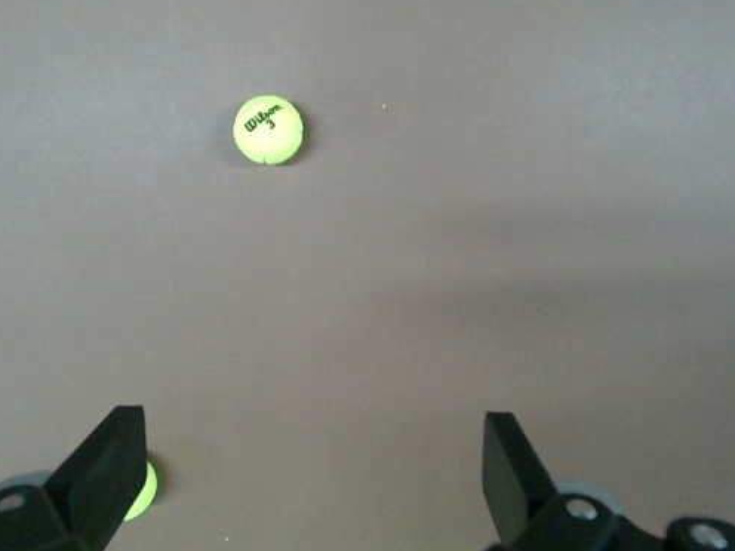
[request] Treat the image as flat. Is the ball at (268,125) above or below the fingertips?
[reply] above
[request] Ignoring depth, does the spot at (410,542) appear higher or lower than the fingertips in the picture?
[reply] lower
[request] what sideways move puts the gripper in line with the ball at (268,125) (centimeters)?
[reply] 7.0 to the left
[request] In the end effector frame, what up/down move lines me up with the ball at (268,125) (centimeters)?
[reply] 12.6 up
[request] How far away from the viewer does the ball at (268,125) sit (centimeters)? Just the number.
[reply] 55.2
